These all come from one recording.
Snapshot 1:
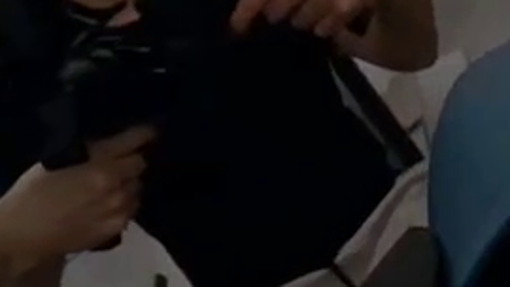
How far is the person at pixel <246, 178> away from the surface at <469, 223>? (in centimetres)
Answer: 78.7
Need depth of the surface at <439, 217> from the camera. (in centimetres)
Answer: 10.0
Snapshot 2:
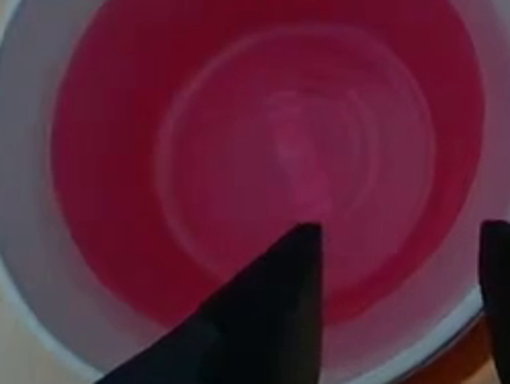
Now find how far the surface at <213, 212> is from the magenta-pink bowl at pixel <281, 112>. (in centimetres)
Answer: 3.9
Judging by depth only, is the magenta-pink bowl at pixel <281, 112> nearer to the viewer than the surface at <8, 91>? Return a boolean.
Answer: false
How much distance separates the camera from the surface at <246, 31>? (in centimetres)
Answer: 21.2
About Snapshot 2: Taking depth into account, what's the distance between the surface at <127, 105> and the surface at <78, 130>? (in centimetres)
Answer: 1.8
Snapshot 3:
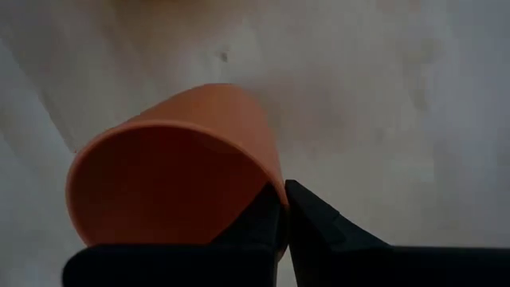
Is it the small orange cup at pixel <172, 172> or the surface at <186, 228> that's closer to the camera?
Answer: surface at <186, 228>
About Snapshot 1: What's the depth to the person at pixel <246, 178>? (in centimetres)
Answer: 87.0
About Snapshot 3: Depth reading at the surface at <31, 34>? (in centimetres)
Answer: 19.1
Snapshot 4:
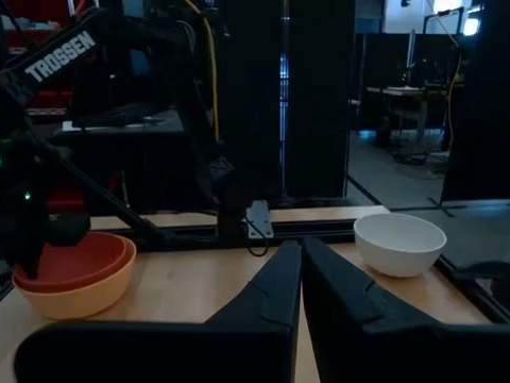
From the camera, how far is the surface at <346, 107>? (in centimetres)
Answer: 246.5
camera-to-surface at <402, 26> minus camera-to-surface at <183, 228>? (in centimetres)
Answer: 343.1
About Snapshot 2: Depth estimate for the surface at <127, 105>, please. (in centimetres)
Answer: 20.7
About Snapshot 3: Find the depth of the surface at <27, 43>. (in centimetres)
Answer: 19.2
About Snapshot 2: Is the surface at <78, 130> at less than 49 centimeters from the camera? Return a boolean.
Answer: true
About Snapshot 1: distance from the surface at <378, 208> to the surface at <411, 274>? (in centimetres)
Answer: 83.8
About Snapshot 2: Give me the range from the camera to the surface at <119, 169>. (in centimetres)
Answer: 20.5
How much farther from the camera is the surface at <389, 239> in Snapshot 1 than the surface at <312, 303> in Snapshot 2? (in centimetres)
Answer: 75.4
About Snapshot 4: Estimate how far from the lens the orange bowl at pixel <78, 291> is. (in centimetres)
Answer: 46.7
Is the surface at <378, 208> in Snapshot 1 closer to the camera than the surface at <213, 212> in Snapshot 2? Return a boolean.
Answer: false
